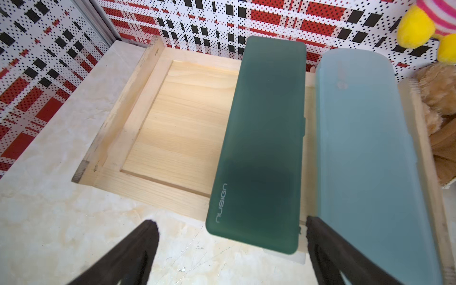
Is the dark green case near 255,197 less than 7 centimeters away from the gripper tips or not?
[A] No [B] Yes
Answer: B
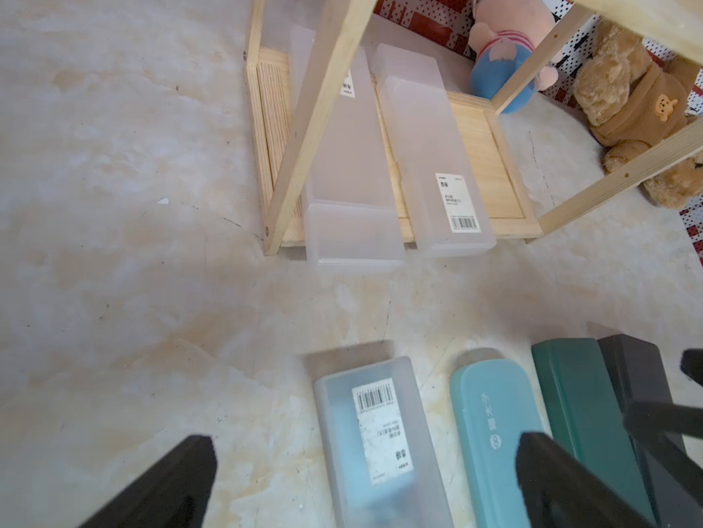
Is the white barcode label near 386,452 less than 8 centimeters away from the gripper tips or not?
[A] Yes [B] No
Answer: B
